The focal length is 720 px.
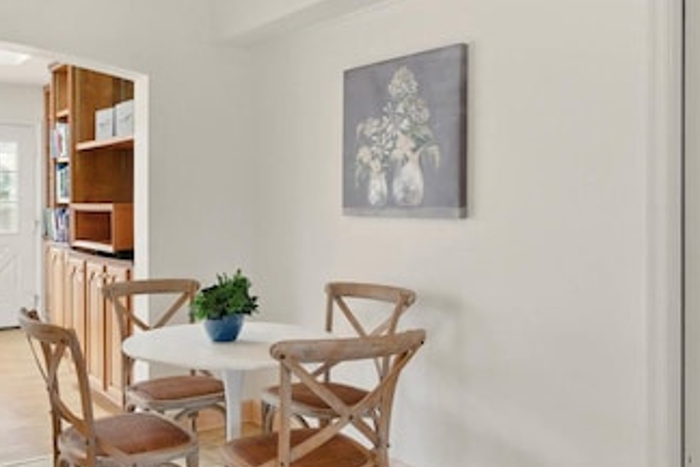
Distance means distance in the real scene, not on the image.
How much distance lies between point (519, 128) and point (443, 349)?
3.16ft

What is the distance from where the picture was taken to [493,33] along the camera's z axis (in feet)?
9.32

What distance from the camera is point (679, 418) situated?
94.6 inches

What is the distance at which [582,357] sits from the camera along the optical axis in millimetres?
2575

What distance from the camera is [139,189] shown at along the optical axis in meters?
3.98

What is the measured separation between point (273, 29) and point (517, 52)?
1495 millimetres

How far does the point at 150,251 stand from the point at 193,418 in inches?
46.5

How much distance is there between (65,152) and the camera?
5.34 metres

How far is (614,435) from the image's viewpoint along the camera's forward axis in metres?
2.50

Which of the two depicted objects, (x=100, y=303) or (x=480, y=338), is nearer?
(x=480, y=338)

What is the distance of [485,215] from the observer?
2886mm

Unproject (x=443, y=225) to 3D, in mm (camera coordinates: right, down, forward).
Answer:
(387, -34, 3057)

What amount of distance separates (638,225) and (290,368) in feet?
4.03

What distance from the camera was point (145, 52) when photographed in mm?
3795

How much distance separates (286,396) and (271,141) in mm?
2313

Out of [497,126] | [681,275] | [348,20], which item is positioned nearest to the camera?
[681,275]

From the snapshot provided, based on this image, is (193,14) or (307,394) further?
(193,14)

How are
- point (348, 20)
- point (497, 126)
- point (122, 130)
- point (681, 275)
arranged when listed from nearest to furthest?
point (681, 275), point (497, 126), point (348, 20), point (122, 130)

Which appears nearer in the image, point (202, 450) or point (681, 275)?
point (681, 275)

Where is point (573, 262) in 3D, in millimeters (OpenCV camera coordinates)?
(774, 99, 2594)

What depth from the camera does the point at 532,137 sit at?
2.72m

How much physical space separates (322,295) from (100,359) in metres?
1.64

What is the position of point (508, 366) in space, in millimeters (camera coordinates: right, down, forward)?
(596, 504, 2812)
